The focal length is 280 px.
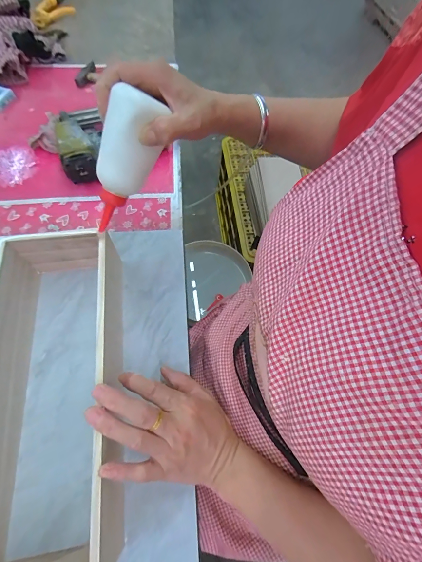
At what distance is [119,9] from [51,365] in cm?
94.9

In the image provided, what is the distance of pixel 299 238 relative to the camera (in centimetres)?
21.2

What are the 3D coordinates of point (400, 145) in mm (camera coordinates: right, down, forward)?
(112, -80, 167)

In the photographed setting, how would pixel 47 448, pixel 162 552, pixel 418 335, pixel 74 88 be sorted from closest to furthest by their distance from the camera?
1. pixel 418 335
2. pixel 162 552
3. pixel 47 448
4. pixel 74 88

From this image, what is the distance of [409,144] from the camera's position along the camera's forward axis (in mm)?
164

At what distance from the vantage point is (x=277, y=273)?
0.22 metres

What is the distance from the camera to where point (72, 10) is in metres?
0.79

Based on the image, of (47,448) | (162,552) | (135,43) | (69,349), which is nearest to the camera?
(162,552)

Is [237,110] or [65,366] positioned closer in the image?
[237,110]

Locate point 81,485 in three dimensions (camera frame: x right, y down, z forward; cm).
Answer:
(-14.1, 22.3, 30.8)

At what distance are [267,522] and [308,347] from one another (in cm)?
18.4

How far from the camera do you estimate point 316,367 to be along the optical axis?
17.5 centimetres

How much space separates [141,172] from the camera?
0.31 m

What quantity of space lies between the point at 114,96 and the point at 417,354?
317mm

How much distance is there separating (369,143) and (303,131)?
0.19 m

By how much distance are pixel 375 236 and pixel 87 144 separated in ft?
1.56

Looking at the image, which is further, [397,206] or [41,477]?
[41,477]

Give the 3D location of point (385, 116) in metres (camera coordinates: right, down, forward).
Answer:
(0.112, -0.106, 0.182)

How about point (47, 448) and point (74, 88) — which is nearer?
point (47, 448)

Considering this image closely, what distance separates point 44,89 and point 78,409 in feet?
2.21

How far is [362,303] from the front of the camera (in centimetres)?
16.8

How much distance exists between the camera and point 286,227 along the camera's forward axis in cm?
22.9

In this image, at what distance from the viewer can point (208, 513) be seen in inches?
13.73
